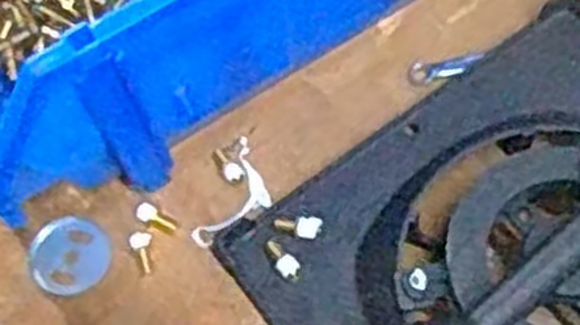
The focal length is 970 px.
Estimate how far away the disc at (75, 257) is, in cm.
62.4
